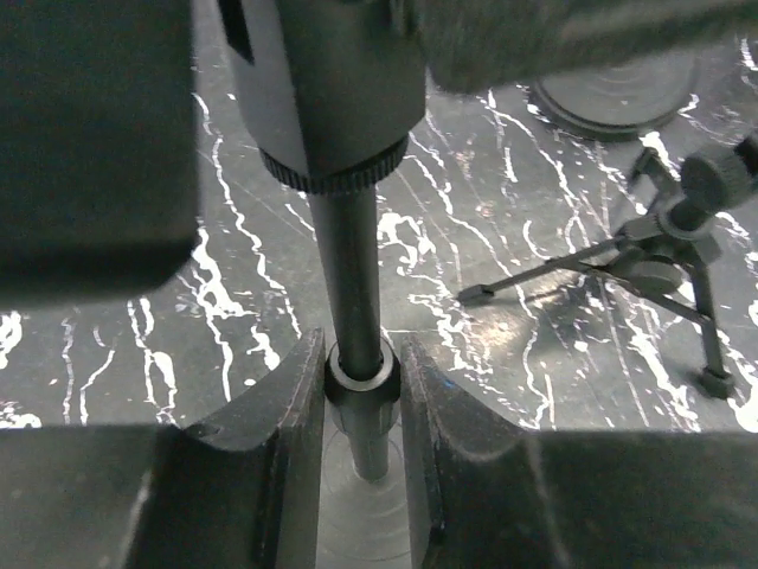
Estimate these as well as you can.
<question>Sideways move to line up with the small tripod, please. (in millimeters)</question>
<answer>Something like 136 millimeters right.</answer>
<question>Along the gripper's pointing direction, how far is the fingertip plane from the small tripod? (in millimeters)</question>
<answer>Estimated 68 millimeters.</answer>
